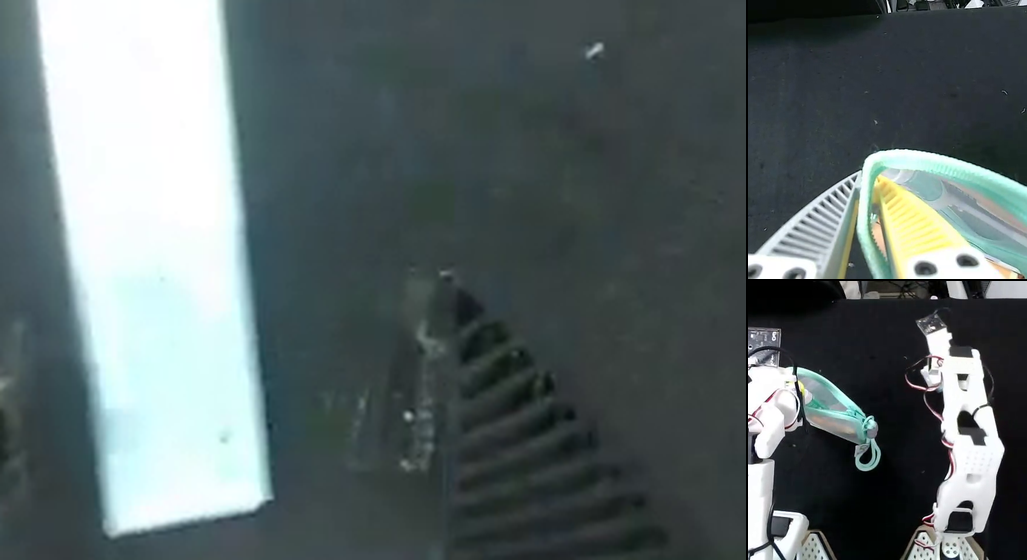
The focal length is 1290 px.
The eraser at column 149, row 210 has a depth from the camera of 14.4 centimetres.
The point at column 412, row 21 appears at a camera distance of 14.7 centimetres.
The image puts the point at column 685, row 213 at a depth of 16.2 centimetres.
From the viewpoint of this photo, the point at column 504, row 292 is 15.8 centimetres away.
The depth of the point at column 259, row 487 is 15.6 centimetres.
